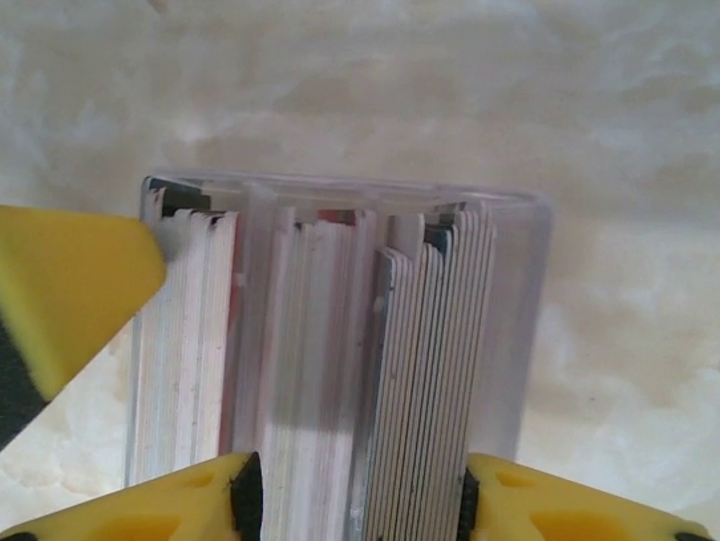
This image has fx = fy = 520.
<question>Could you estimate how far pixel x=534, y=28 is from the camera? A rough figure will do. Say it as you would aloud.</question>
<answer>six inches</answer>
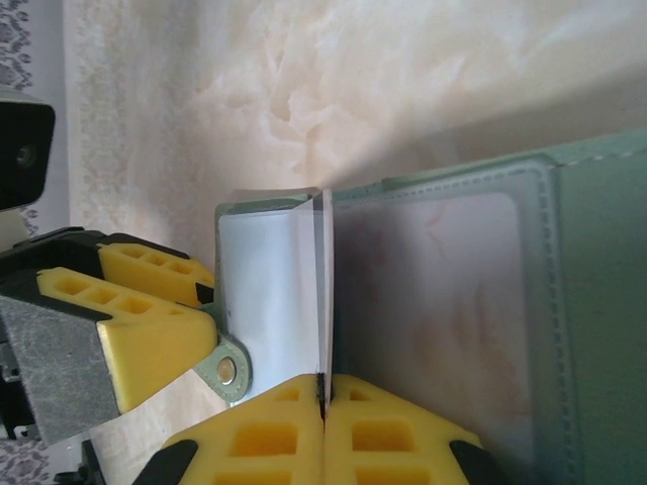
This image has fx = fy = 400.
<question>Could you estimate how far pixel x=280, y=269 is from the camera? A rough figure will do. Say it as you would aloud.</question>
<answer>five inches</answer>
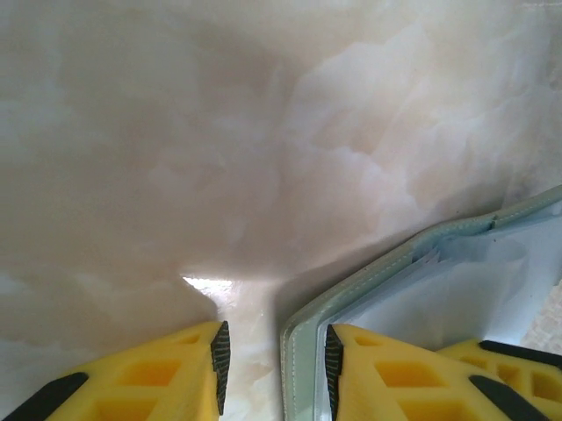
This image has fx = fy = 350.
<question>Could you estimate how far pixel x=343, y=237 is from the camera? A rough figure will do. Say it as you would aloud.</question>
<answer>four inches</answer>
